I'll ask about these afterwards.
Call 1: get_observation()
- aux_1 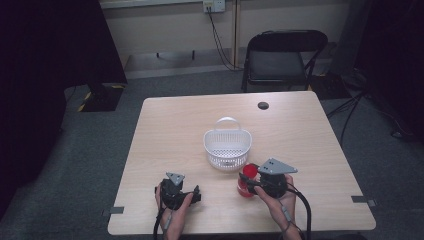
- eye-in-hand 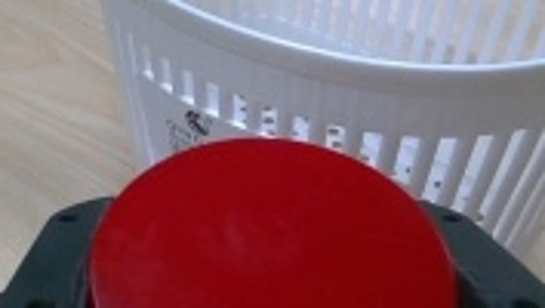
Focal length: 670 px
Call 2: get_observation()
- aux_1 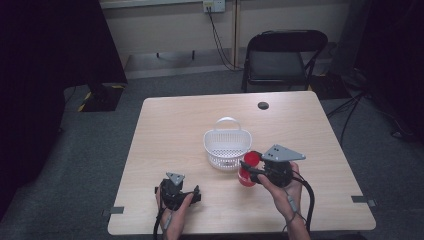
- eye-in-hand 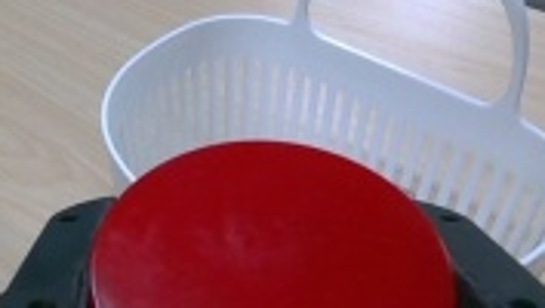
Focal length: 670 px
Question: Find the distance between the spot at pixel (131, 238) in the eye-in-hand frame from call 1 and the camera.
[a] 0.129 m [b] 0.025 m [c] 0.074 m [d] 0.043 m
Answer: [c]

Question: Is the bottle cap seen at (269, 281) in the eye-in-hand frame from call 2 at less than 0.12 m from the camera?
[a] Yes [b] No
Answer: [a]

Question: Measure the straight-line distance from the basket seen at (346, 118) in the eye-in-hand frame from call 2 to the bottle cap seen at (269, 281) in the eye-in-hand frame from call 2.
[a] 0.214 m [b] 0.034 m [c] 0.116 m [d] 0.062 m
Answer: [a]

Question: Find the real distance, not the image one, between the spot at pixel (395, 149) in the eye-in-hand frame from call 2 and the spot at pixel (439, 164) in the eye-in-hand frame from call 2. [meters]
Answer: 0.018 m

